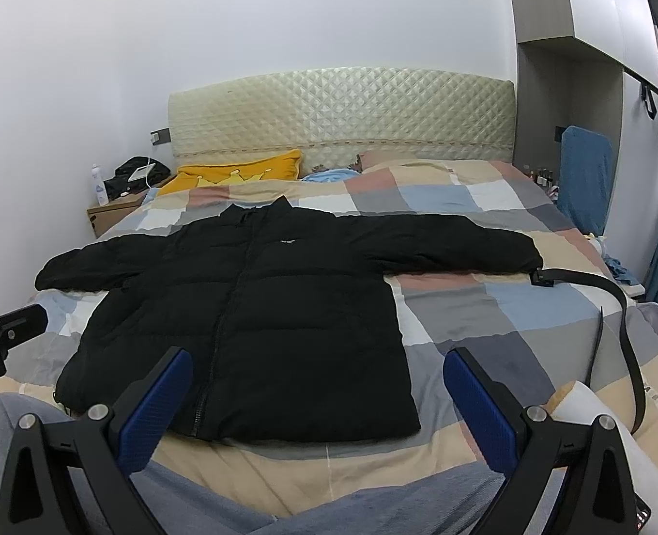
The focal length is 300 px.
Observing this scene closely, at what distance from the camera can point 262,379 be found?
1.148 ft

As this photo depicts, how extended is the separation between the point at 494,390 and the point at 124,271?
76.6 centimetres

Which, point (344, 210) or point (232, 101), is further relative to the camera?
point (232, 101)

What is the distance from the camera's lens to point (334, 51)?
114.1 centimetres

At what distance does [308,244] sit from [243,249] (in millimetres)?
160

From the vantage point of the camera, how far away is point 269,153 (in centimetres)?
131.8

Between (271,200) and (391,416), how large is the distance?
87.6 centimetres

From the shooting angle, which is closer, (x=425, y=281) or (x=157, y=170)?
(x=425, y=281)

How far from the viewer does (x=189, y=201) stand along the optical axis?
1.058m

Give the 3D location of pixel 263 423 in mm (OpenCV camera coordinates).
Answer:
(-74, 179, 303)

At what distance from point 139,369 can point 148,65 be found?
1.699 m

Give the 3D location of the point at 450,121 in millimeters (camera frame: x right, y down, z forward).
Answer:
(568, -667, 1180)

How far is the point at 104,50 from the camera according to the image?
1.028 m

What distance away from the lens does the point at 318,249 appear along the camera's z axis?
0.652 meters

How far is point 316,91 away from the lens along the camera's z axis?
3.892 ft

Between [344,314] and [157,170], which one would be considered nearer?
[344,314]

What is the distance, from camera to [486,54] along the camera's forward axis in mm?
1059

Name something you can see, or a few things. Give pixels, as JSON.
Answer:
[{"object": "black belt", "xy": [624, 326]}]
